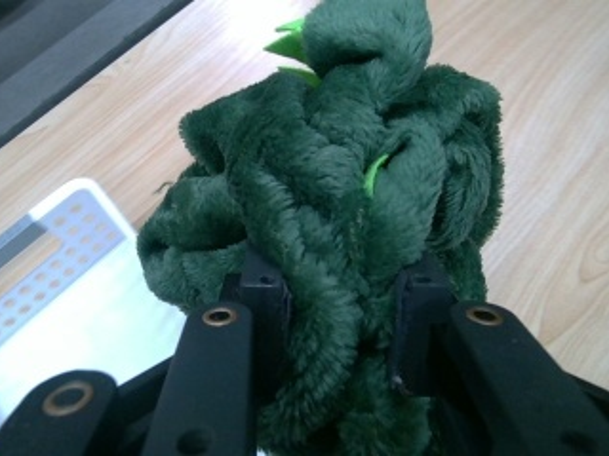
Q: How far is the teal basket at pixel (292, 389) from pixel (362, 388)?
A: Can't see any teal basket
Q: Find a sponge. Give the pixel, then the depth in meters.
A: Sponge not found
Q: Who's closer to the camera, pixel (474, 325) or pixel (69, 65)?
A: Pixel (474, 325)
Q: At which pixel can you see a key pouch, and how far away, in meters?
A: Not visible
